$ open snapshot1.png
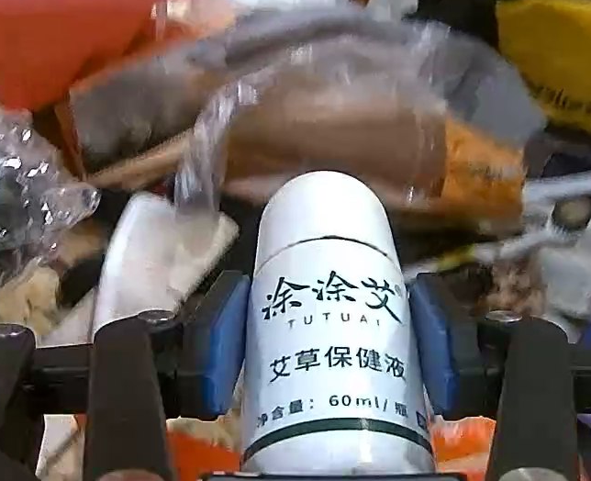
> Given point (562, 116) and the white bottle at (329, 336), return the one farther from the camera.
Point (562, 116) is deeper.
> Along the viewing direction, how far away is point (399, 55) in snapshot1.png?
Around 27.8 cm.
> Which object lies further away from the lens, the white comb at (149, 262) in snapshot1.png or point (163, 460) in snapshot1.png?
The white comb at (149, 262) in snapshot1.png is deeper.
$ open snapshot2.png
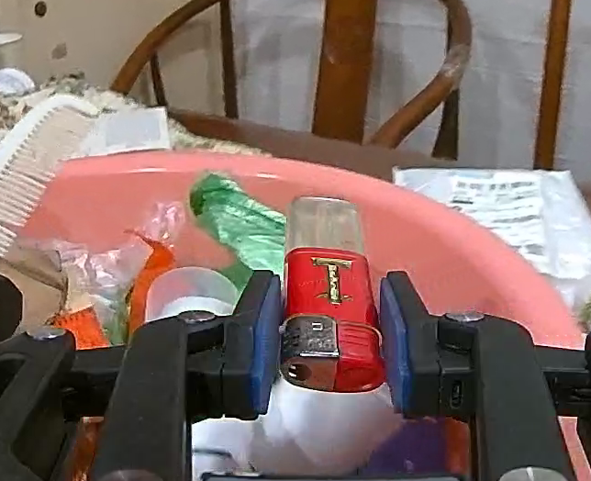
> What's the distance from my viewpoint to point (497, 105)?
About 138.9 cm from the camera.
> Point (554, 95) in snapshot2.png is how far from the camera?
That's 96.7 cm.
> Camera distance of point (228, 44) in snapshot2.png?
145.5 cm or so.
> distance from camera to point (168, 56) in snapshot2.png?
About 136.9 cm.
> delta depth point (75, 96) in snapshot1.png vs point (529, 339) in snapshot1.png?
17.2 cm, approximately.
